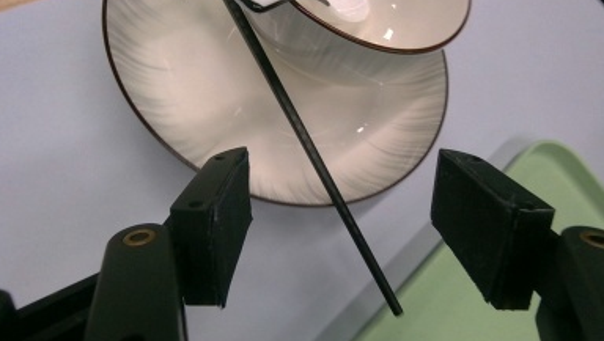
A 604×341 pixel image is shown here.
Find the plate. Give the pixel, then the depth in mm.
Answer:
(180, 90), 173 mm

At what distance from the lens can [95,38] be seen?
0.175 metres

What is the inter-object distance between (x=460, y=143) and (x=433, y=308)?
110 millimetres

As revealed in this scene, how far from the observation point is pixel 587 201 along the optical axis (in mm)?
244

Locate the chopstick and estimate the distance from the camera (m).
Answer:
[305, 140], 0.156 m

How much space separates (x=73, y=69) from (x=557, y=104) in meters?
0.339

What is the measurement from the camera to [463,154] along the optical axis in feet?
0.320

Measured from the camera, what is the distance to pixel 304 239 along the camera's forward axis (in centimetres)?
17.7

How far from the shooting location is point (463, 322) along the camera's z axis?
18.6 centimetres

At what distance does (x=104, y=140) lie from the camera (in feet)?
0.534

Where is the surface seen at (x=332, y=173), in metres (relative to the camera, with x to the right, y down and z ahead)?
(0.016, 0.002, 0.180)

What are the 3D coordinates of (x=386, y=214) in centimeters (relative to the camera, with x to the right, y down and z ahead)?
(4.9, 2.5, 19.6)

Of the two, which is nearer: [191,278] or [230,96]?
[191,278]

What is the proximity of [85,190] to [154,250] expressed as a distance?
0.369ft

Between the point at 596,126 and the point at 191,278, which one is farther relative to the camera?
the point at 596,126

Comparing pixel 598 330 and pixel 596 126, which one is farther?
pixel 596 126

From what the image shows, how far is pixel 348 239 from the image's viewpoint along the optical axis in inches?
7.26

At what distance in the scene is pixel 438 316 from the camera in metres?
0.182

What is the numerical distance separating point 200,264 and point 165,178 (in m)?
0.104
